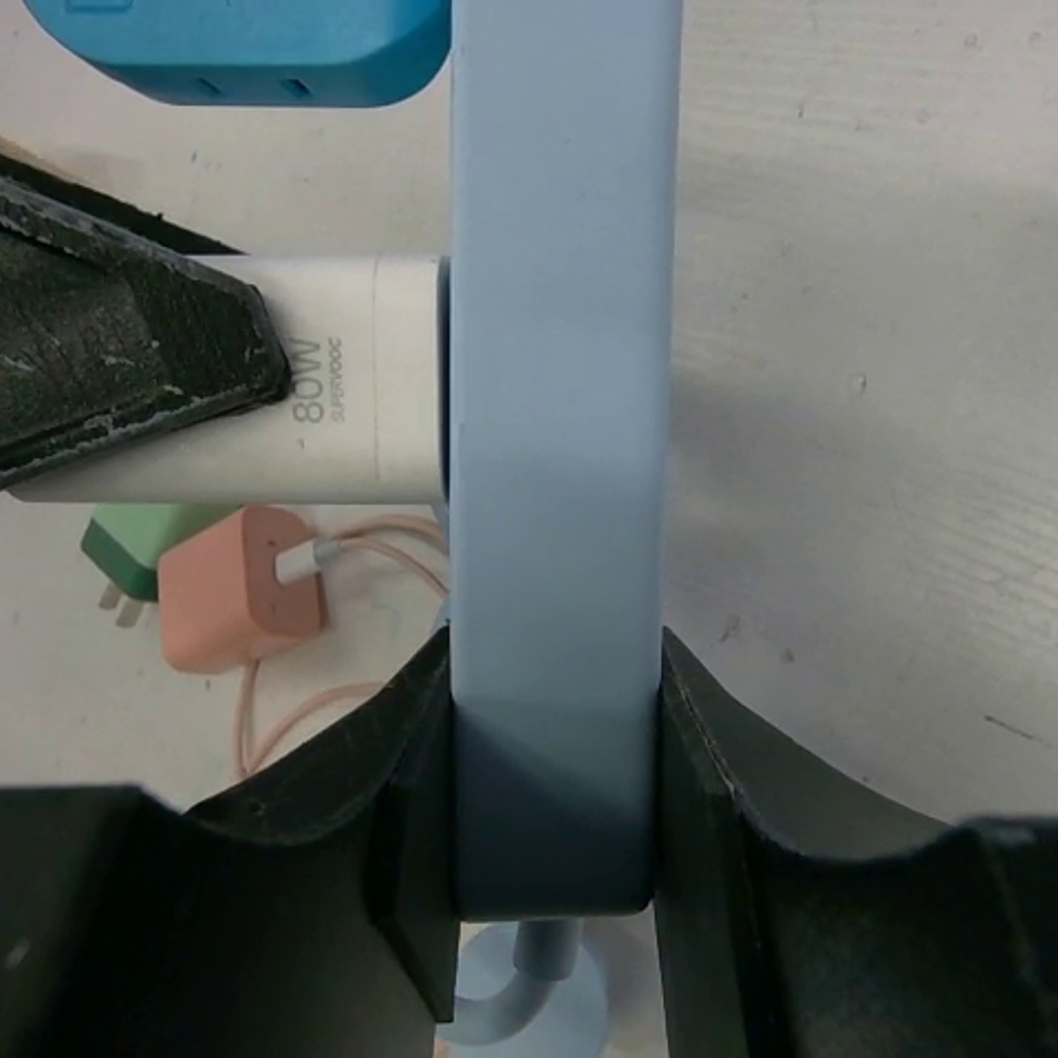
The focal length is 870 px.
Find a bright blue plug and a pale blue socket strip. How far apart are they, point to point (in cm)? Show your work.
Bright blue plug: at (208, 54), depth ≈ 10.9 cm
Pale blue socket strip: at (560, 82), depth ≈ 10.0 cm
Offset across the image ≈ 4.6 cm
Depth offset = 10.9 - 10.0 = 0.9 cm
Straight-line distance = √(offset across the image² + depth offset²) = √(4.6² + 0.9²) = 4.7 cm
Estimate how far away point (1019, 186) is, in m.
0.194
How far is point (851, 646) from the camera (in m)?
0.197
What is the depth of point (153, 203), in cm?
35.6
